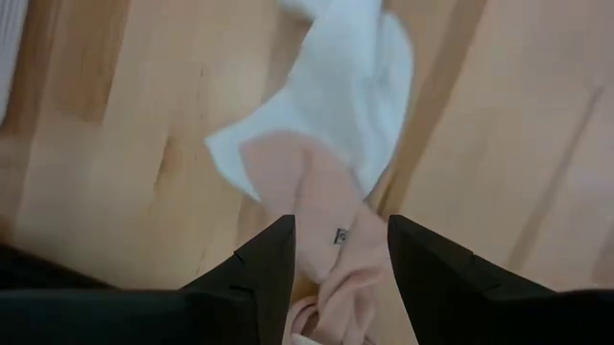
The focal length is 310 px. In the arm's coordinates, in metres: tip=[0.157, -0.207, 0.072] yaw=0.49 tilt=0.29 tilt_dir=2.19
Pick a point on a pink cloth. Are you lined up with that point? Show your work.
Pink cloth: at (330, 239)
Where the gripper would land: (333, 202)
Gap right in the picture ~ -0.002 m
Gap up in the picture ~ -0.021 m
Picture right, in the arm's axes = (cos(yaw), sin(yaw)) = (cos(0.49), sin(0.49)) = (0.882, 0.471)
Picture up, in the arm's axes = (-sin(yaw), cos(yaw)) = (-0.471, 0.882)
Move = gap right * picture right + gap up * picture up = -0.002 * (0.882, 0.471) + (-0.021) * (-0.471, 0.882) = (0.008, -0.019) m
New position = tip + move = (0.157, -0.207) + (0.008, -0.019) = (0.165, -0.226) m
Distance to move = sqrt(0.008**2 + (-0.019)**2) = 0.021 m
Lined up (within 0.02 m)? 0.021 >= 0.02, so no
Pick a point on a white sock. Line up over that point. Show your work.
White sock: at (355, 86)
Where the gripper would land: (333, 202)
Gap right in the picture ~ 0.011 m
Gap up in the picture ~ 0.061 m
Picture right, in the arm's axes = (cos(yaw), sin(yaw)) = (cos(0.49), sin(0.49)) = (0.882, 0.471)
Picture up, in the arm's axes = (-sin(yaw), cos(yaw)) = (-0.471, 0.882)
Move = gap right * picture right + gap up * picture up = 0.011 * (0.882, 0.471) + 0.061 * (-0.471, 0.882) = (-0.019, 0.059) m
New position = tip + move = (0.157, -0.207) + (-0.019, 0.059) = (0.138, -0.148) m
Distance to move = sqrt((-0.019)**2 + 0.059**2) = 0.062 m
Lined up already (within 0.02 m)? 0.062 >= 0.02, so no
